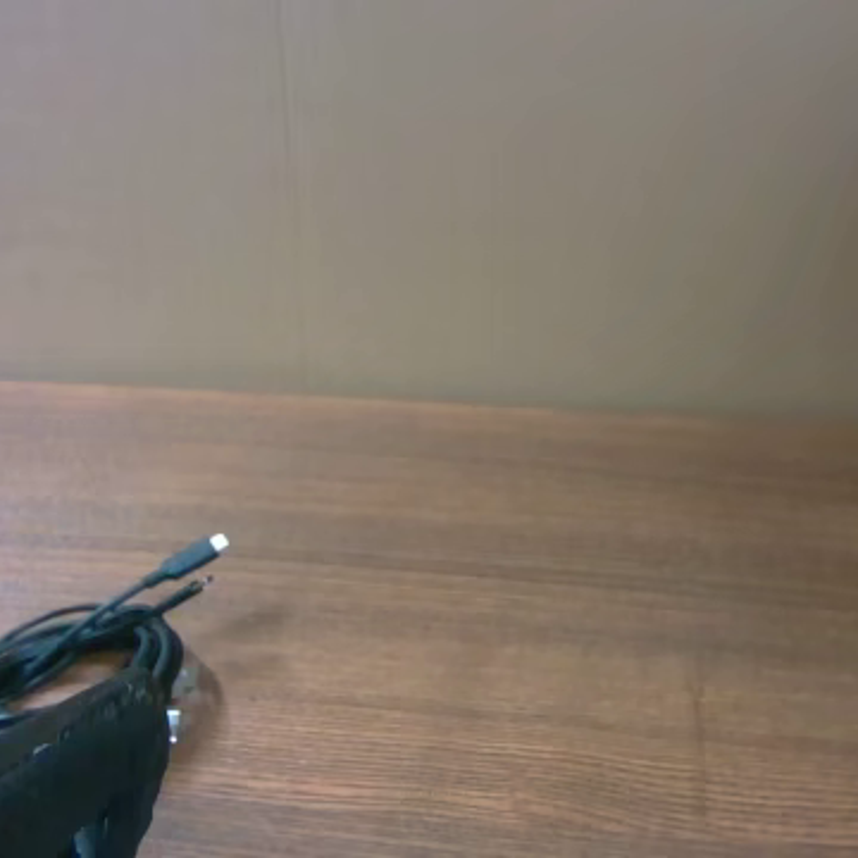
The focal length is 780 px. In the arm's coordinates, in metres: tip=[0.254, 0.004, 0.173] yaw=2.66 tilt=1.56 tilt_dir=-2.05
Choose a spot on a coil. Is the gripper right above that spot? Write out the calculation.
Coil: pixel (63, 644)
Where the gripper would land: below the image
Error right in the image ~ -0.209 m
Error up in the image ~ 0.195 m
Image right, in the arm's axes = (cos(yaw), sin(yaw)) = (cos(2.66), sin(2.66)) = (-0.886, 0.463)
Image up, in the arm's axes = (-sin(yaw), cos(yaw)) = (-0.463, -0.886)
Move = error right * image right + error up * image up = -0.209 * (-0.886, 0.463) + 0.195 * (-0.463, -0.886) = (0.095, -0.270) m
Target = tip + move = (0.254, 0.004) + (0.095, -0.270) = (0.349, -0.266) m
Distance to move = sqrt(0.095**2 + (-0.270)**2) = 0.286 m
Lined up (within 0.02 m)? 0.286 >= 0.02, so no
